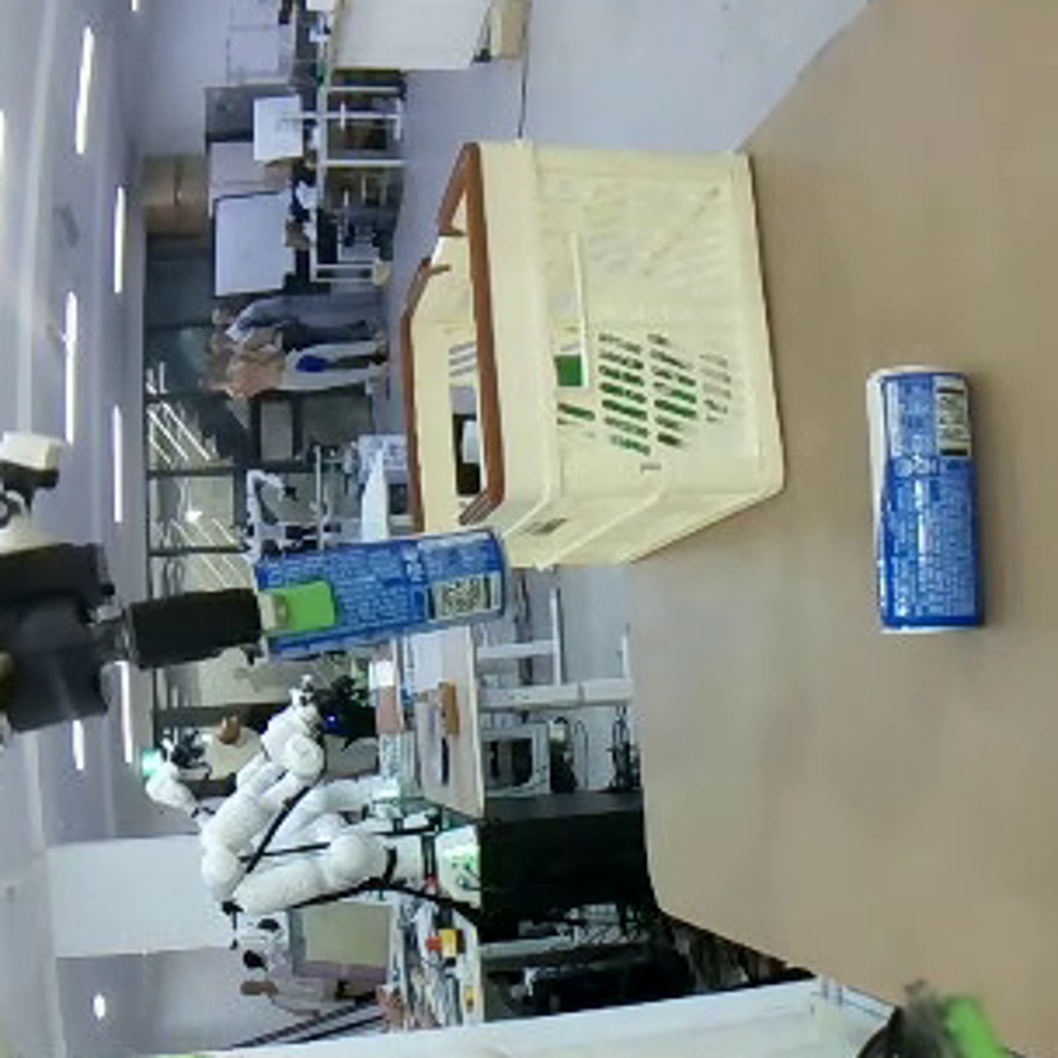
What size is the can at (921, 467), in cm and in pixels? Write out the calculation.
True size ≈ 13.1 cm
Endpoints: (915, 365), (932, 629)
Size in pixels = √((932 − 915)² + (629 − 365)²) = 265 px
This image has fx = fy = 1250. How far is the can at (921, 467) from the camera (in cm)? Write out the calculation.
Distance from the camera = focal length × true size ÷ size in pixels = 1250 × 13.1 ÷ 265 = 61.8 cm
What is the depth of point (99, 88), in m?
5.07
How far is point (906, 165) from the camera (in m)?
0.64
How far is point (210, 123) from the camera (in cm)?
519.0
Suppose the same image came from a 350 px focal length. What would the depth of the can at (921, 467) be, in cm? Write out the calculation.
Distance from the camera = focal length × true size ÷ size in pixels = 350 × 13.1 ÷ 265 = 17.3 cm
